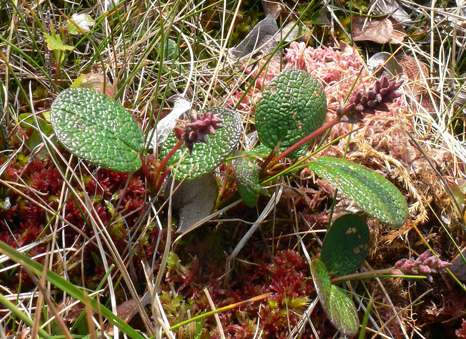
How far does the flower bud cluster at (x=372, y=98) lie from the point of view of this shot? No need to be exact.
approximately 16 cm
Depth reading at the plant stem at (x=306, y=140)? No need to be exact.
approximately 17 cm
Any idea how far the flower bud cluster at (x=372, y=98) is from the spot at pixel (x=224, y=276)? No need to be exact.
approximately 7 cm
Need depth of the spot at pixel (x=183, y=247) from the camera. No need to be exact.
approximately 19 cm
Give me the range from the camera to the spot at pixel (x=71, y=221). No need to be exact.
approximately 18 cm
What's the z-distance of the spot at pixel (x=224, y=276) from the camera? No need to be exact.
approximately 18 cm
What depth does the camera see the spot at pixel (x=178, y=244) at? No need to be exact.
approximately 19 cm
